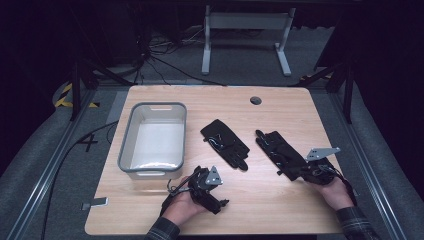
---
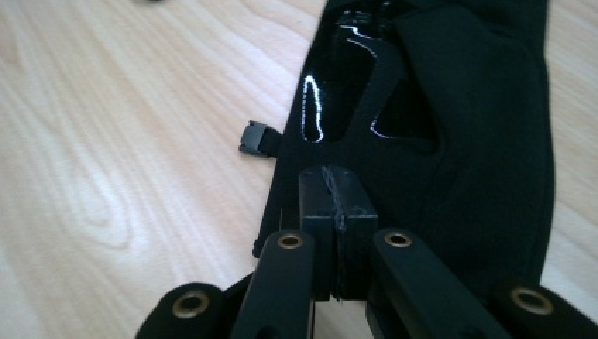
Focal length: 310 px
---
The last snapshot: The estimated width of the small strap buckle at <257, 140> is 1.3 cm.
